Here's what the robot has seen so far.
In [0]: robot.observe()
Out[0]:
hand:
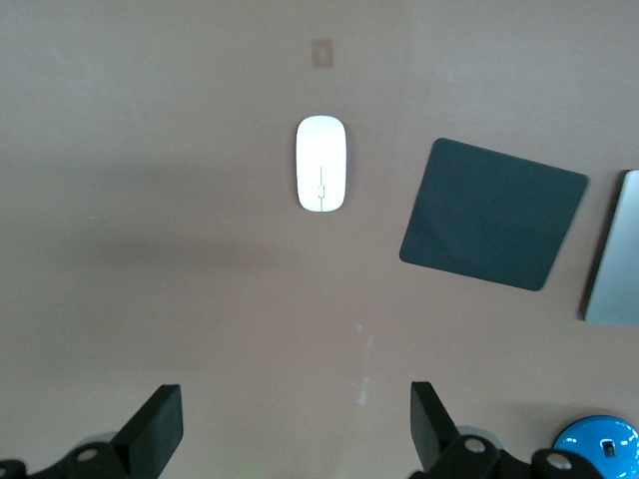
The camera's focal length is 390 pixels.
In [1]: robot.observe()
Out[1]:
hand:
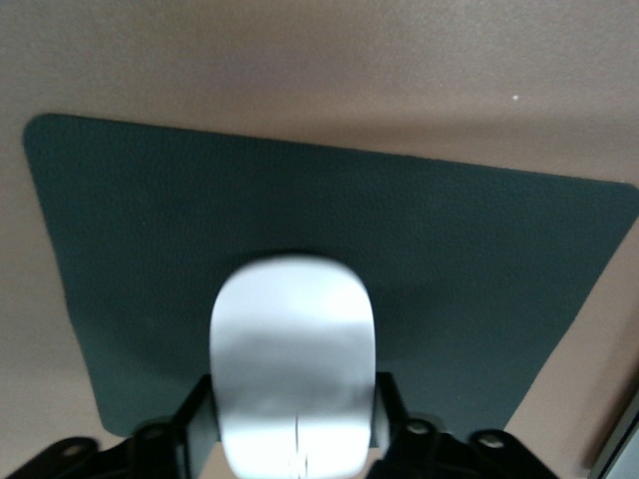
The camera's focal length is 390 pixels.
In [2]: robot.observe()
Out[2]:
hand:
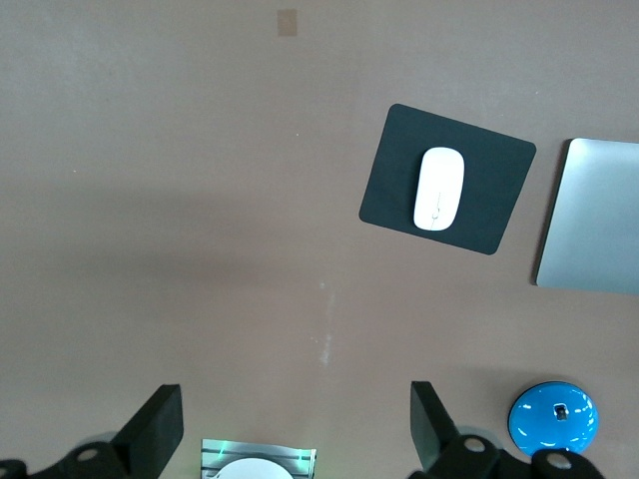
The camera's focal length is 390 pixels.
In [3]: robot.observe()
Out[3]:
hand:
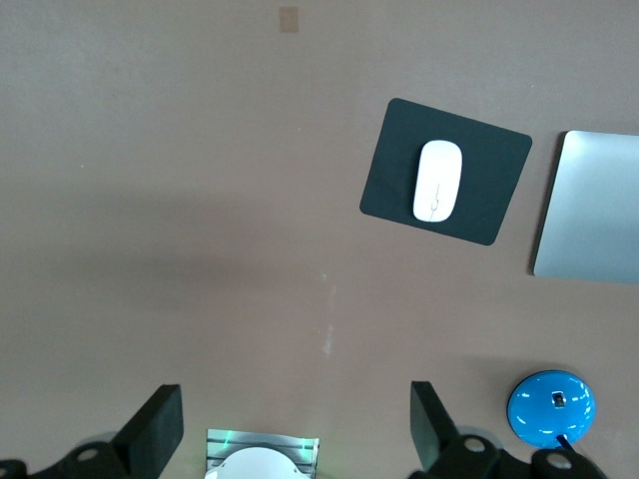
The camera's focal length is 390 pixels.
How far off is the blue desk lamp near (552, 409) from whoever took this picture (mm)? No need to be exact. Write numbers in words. Six hundred twenty millimetres.
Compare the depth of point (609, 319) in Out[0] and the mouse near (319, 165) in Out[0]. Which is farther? Point (609, 319) in Out[0].
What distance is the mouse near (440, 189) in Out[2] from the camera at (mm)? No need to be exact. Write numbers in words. Five hundred twelve millimetres.
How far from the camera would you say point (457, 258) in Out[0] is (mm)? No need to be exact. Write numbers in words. Five hundred ten millimetres.
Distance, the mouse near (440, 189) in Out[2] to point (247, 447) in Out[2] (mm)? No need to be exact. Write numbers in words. Five hundred twenty-six millimetres.
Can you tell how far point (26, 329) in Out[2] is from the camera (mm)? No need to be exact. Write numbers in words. Five hundred ninety-five millimetres.
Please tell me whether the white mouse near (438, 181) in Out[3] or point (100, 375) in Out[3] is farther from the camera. Point (100, 375) in Out[3].
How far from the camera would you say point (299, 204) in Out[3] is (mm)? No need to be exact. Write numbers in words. Five hundred fifty-six millimetres.
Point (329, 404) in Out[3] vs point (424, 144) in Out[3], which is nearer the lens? Point (424, 144) in Out[3].
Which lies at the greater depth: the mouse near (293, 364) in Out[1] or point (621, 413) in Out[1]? Point (621, 413) in Out[1].
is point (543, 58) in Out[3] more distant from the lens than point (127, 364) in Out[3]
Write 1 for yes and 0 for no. 0
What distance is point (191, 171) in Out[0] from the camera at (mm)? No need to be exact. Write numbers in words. Four hundred seventy-three millimetres.
